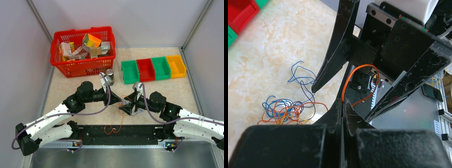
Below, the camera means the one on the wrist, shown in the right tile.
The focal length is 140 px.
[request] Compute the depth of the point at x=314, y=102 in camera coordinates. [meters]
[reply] 0.399 m.
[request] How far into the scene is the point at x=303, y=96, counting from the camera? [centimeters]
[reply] 39.3 cm.
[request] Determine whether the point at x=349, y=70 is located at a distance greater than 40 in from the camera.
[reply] No.
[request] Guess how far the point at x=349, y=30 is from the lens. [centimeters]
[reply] 16.3 cm.
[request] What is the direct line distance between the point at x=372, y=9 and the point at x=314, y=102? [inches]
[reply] 12.1 in.
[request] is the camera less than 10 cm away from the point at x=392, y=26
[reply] No.
